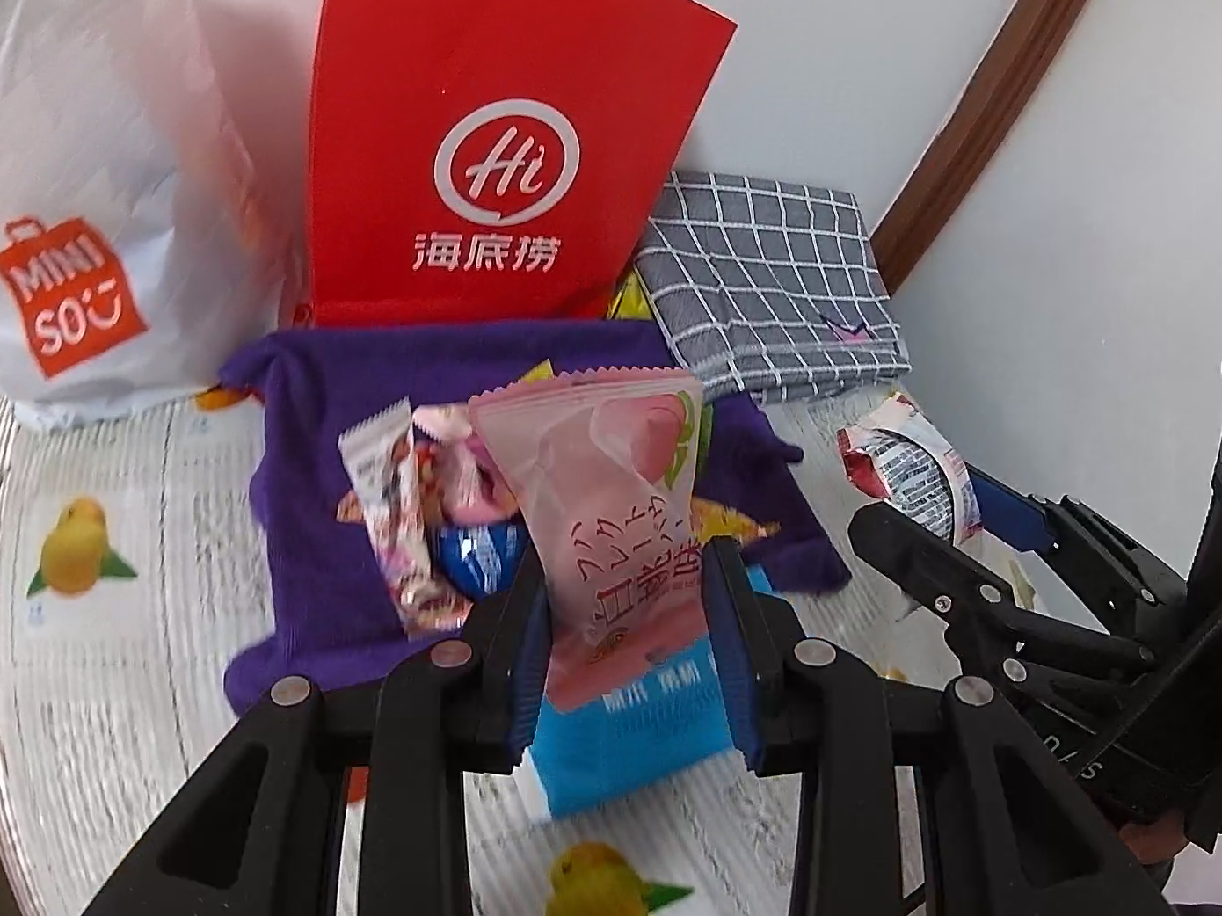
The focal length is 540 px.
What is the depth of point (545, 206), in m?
0.308
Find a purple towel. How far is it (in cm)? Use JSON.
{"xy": [319, 384], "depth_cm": 30.1}
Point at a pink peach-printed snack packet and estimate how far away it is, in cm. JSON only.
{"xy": [597, 452], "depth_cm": 10.7}
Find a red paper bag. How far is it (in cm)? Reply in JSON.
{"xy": [505, 106], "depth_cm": 24.3}
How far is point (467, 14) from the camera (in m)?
0.193
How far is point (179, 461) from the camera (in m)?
0.243
